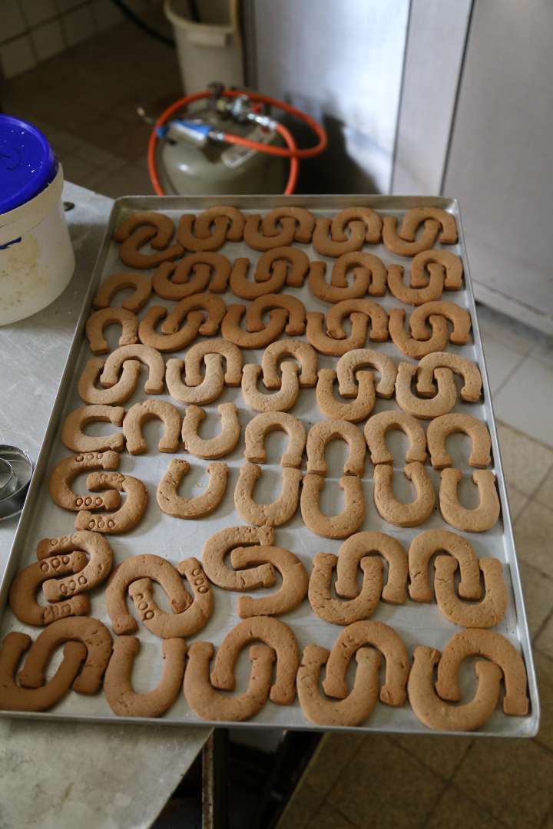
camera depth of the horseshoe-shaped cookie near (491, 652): 98.2 centimeters
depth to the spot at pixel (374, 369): 117.8 centimeters
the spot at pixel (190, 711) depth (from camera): 96.2 centimeters
